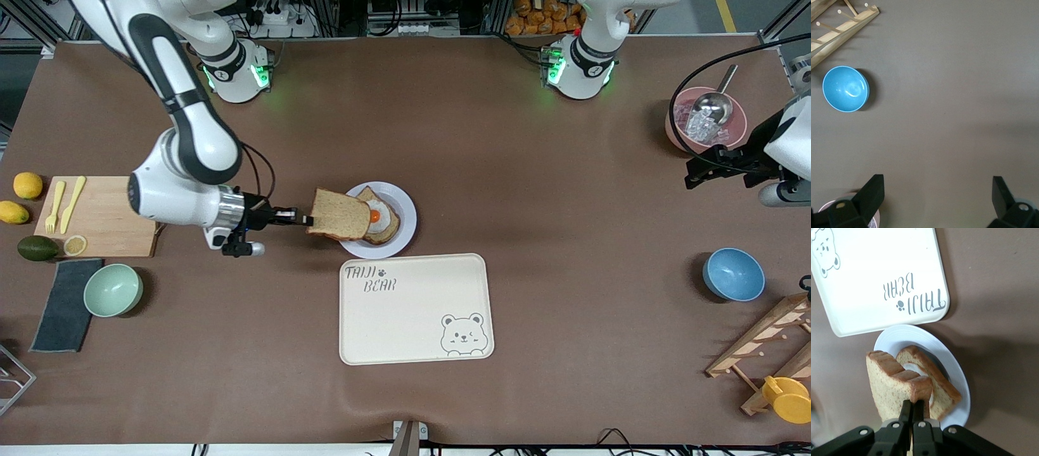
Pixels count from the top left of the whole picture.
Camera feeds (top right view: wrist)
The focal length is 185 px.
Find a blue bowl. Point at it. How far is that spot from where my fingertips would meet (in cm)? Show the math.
Where the fingertips would meet: pixel (938, 185), depth ≈ 16.4 cm
Blue bowl: pixel (844, 88), depth ≈ 56.9 cm
Forward = object depth - fingertip depth = 56.9 - 16.4 = 40.5 cm
Right of the fingertips ≈ -31.7 cm
Down from the fingertips ≈ -14.8 cm
Distance = √(forward² + right² + down²) = √(40.5² + (-31.7)² + (-14.8)²) = 53.5 cm
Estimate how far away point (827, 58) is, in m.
0.571
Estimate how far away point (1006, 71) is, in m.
0.565
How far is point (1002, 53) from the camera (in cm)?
55.6
